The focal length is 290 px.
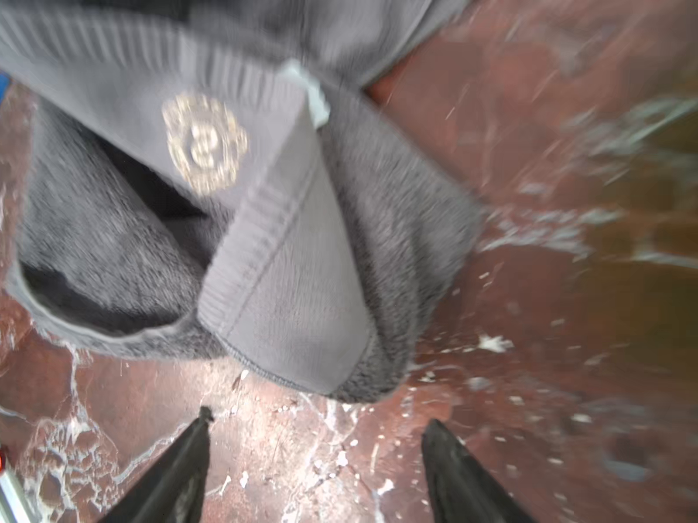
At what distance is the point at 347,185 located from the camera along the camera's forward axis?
6.24 inches

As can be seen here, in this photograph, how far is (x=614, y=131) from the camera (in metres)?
0.200

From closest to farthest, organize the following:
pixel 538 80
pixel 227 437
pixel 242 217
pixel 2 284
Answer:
pixel 242 217, pixel 227 437, pixel 538 80, pixel 2 284

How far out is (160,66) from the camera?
0.130 m

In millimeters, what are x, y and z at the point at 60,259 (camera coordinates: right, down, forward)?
(-165, -1, 149)

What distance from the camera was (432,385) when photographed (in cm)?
18.4

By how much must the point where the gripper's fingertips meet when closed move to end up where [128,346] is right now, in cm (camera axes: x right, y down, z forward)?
(-9.8, -1.1, 4.2)

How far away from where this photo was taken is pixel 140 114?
13.9 centimetres

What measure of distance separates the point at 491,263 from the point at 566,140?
0.086 meters

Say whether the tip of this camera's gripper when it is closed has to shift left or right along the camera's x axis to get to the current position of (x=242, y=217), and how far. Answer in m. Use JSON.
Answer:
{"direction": "left", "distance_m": 0.027}

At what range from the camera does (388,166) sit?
16.3 cm

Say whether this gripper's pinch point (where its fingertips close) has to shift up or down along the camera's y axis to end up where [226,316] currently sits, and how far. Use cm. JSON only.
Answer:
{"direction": "up", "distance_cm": 3.1}

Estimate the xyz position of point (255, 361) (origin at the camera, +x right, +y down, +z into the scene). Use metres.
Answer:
(-0.040, 0.040, 0.121)

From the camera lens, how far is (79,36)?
0.113m

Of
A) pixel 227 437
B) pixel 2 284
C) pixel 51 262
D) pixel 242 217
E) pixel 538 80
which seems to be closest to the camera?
pixel 242 217

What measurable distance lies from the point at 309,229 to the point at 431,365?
0.119 metres

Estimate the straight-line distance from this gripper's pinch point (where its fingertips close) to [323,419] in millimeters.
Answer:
105

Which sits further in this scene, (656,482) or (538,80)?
(538,80)

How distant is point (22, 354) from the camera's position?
23.3cm

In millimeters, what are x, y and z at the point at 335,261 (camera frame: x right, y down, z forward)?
(-7, 0, 125)

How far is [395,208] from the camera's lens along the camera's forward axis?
157mm

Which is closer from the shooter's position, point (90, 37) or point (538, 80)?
point (90, 37)

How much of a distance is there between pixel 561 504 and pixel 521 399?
0.156 feet

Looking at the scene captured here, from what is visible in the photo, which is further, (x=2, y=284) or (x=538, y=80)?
(x=2, y=284)

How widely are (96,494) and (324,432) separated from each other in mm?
185

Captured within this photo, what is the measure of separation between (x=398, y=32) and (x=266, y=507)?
1.055 ft

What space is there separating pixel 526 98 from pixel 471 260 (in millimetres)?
110
